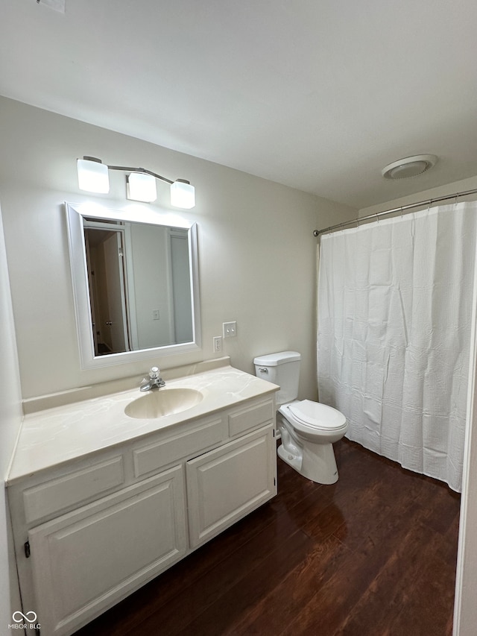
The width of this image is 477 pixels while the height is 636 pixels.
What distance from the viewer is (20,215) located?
1.20 metres

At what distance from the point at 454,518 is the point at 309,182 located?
2470mm

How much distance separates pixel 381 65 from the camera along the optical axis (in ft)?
3.40

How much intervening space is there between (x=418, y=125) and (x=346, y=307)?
126 centimetres

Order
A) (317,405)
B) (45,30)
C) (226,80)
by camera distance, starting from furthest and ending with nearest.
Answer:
(317,405) → (226,80) → (45,30)

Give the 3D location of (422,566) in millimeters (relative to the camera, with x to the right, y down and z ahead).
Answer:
(898, 1213, 1260)

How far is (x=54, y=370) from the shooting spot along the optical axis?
51.9 inches

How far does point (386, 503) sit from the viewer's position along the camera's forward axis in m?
1.62

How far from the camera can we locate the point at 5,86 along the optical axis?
110 centimetres

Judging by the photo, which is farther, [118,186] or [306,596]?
[118,186]

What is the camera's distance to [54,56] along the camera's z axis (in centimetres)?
97

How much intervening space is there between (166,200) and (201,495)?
1.67 metres

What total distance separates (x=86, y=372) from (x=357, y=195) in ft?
8.73

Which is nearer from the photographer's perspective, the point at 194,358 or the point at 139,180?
the point at 139,180

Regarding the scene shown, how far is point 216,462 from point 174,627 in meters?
0.61

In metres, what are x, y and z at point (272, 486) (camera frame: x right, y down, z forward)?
(0.21, 1.03, 1.58)

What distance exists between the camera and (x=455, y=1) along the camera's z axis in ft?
2.64

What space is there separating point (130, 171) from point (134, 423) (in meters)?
1.33

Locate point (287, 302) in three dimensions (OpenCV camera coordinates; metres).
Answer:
(0.44, -0.14, 2.31)

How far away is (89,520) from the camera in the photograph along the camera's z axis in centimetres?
99

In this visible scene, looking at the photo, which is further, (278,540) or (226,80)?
(278,540)

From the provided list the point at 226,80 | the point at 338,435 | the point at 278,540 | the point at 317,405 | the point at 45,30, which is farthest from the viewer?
the point at 317,405

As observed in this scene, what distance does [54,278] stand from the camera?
4.25ft
